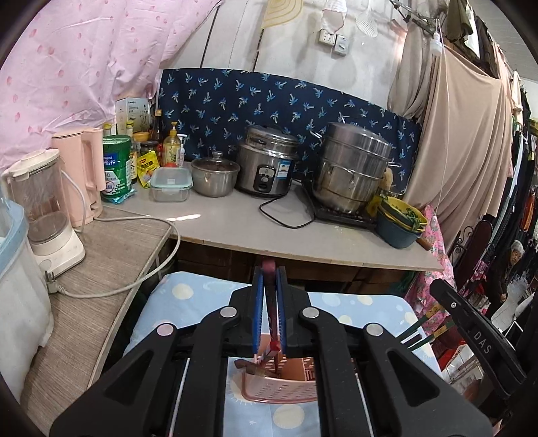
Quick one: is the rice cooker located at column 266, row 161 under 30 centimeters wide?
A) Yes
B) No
A) Yes
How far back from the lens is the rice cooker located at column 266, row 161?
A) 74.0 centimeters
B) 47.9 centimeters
A) 74.0 centimeters
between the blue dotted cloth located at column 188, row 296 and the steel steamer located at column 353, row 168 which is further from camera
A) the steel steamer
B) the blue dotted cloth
A) the steel steamer
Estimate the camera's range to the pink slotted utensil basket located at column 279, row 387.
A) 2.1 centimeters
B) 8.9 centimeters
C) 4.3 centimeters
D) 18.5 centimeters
D) 18.5 centimeters
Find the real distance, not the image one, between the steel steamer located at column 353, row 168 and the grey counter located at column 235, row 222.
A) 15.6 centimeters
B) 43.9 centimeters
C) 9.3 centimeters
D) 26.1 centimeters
B) 43.9 centimeters
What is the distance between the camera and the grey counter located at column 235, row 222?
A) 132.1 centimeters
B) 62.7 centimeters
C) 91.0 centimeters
B) 62.7 centimeters
